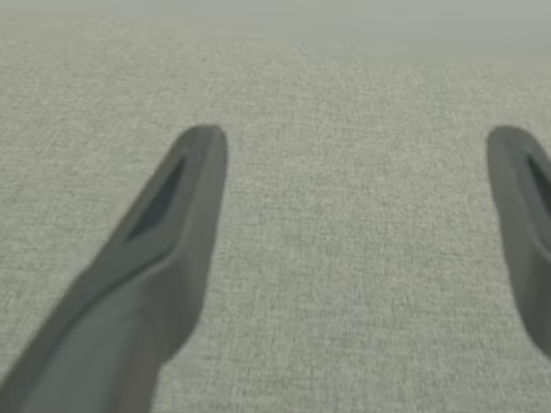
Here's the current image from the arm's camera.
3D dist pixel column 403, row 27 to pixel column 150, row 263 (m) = 0.708
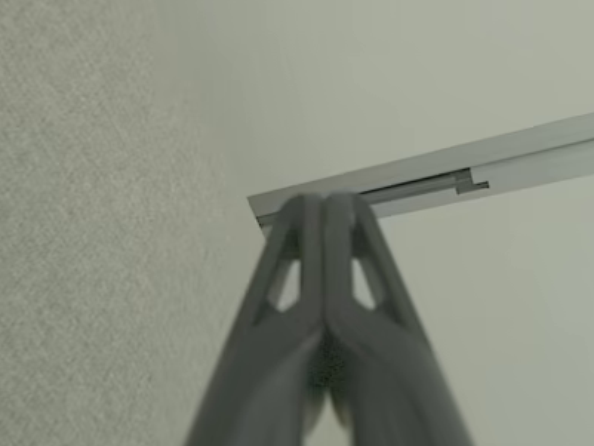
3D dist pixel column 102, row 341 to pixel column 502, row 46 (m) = 0.539
